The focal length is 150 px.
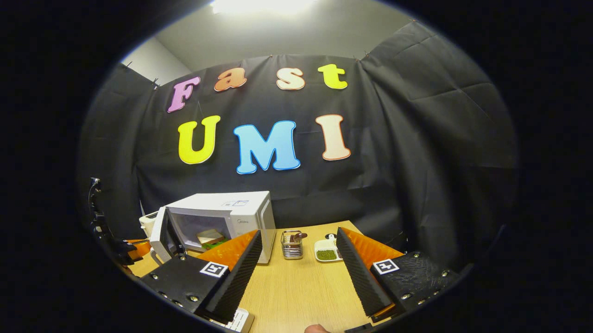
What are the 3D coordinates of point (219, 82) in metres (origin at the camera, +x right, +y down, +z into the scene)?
(-0.541, -0.687, 0.755)

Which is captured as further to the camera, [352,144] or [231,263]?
[352,144]

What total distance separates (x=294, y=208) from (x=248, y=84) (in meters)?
0.91

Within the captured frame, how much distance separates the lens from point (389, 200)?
743 mm

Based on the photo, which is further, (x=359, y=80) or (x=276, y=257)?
(x=359, y=80)

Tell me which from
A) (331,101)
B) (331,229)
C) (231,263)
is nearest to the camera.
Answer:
(231,263)

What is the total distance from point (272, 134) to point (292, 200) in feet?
1.36

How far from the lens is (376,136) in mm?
775

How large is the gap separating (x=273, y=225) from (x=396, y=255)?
2.035 feet

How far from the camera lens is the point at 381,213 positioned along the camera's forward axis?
73.1 cm

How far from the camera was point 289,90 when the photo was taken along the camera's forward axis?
2.619ft

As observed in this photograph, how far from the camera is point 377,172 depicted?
0.77 metres

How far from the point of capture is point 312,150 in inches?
31.10

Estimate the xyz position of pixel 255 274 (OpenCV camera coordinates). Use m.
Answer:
(-0.137, 0.380, 0.347)

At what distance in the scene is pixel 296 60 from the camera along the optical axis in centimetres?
81.9

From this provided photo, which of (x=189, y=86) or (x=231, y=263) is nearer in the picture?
(x=231, y=263)

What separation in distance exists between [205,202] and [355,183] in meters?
0.74

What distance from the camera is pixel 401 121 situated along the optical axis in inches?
26.05

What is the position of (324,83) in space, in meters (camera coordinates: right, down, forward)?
(0.176, -0.652, 0.816)

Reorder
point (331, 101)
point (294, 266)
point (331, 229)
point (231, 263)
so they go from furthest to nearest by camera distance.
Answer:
point (331, 101) → point (331, 229) → point (294, 266) → point (231, 263)

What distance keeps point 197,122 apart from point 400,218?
1420 millimetres

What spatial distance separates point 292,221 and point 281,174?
294mm

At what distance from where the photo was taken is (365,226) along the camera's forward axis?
0.73 meters
